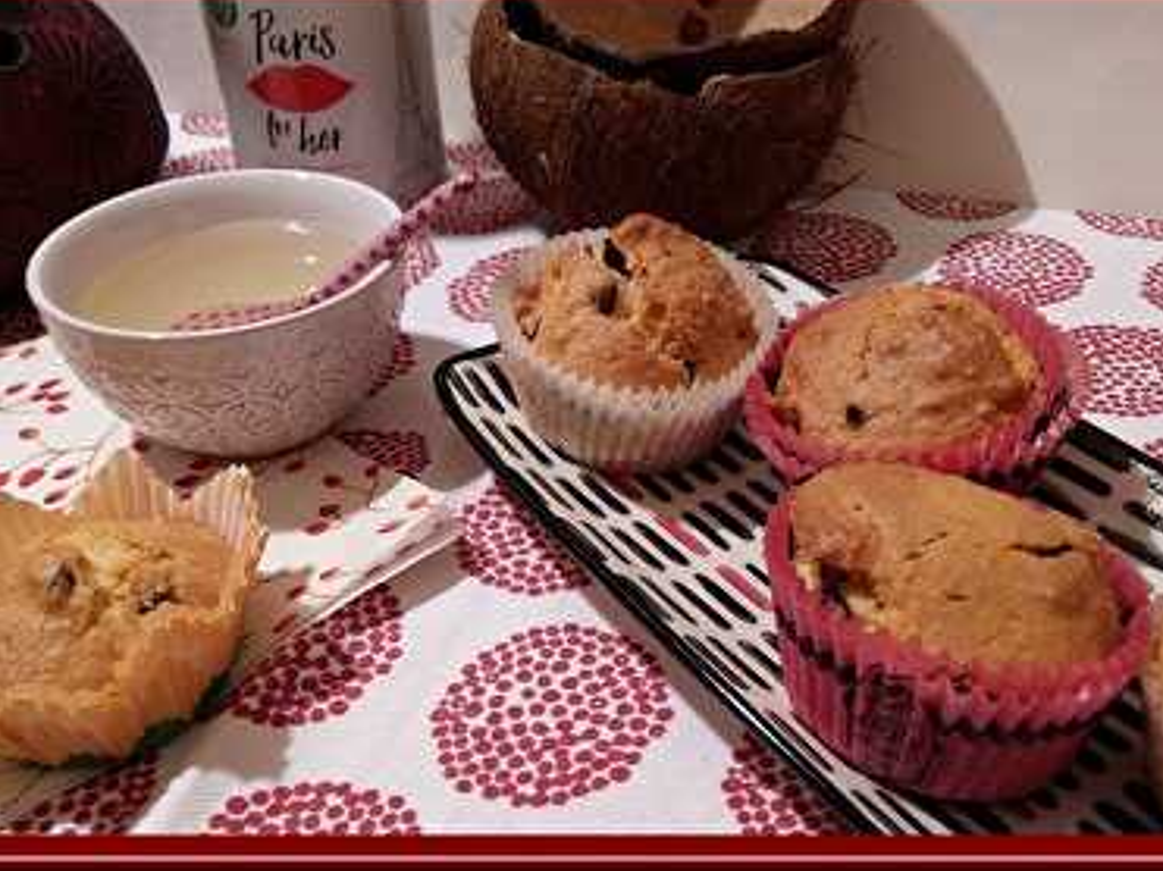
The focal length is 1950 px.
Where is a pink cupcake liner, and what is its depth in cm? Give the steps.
Pixel: (941, 693)
Edge pixels: (785, 665), (1095, 719)
Span in pixels = √((1095 - 785)² + (719 - 665)²) = 315 px
Real span ≈ 6.4 cm
Depth = focal length · real span / span in pixels = 1950 · 6.4 / 315 = 39.6 cm
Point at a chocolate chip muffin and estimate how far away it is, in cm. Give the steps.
Pixel: (948, 628)
Edge pixels: (763, 540), (1114, 700)
Span in pixels = √((1114 - 763)² + (700 - 540)²) = 386 px
Real span ≈ 8.0 cm
Depth = focal length · real span / span in pixels = 1950 · 8.0 / 386 = 40.4 cm
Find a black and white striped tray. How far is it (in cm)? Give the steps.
Pixel: (731, 599)
Edge pixels: (449, 412), (1139, 700)
Span in pixels = √((1139 - 449)² + (700 - 412)²) = 748 px
Real span ≈ 17.8 cm
Depth = focal length · real span / span in pixels = 1950 · 17.8 / 748 = 46.4 cm
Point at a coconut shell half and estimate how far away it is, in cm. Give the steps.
Pixel: (659, 111)
Edge pixels: (474, 101), (841, 123)
Span in pixels = √((841 - 474)² + (123 - 101)²) = 368 px
Real span ≈ 10.6 cm
Depth = focal length · real span / span in pixels = 1950 · 10.6 / 368 = 56.2 cm
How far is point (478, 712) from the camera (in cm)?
44.2
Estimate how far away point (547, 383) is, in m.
0.49
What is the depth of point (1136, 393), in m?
0.53
